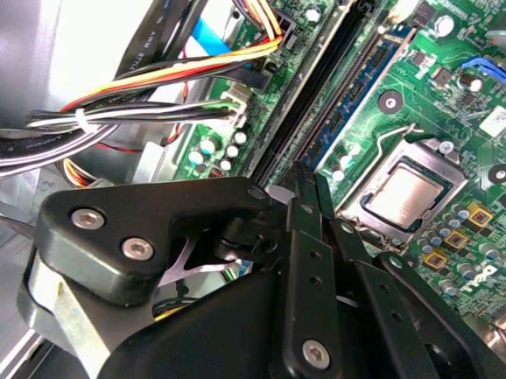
- If this photo were cut into a left photo and a right photo, which one, left or right, would the processor socket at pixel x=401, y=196 mostly fit into?
- right
- Suppose a robot drags the green motherboard at pixel x=431, y=104 a little to the left. Relative to the image, is that away from the centre or toward the centre?
- toward the centre
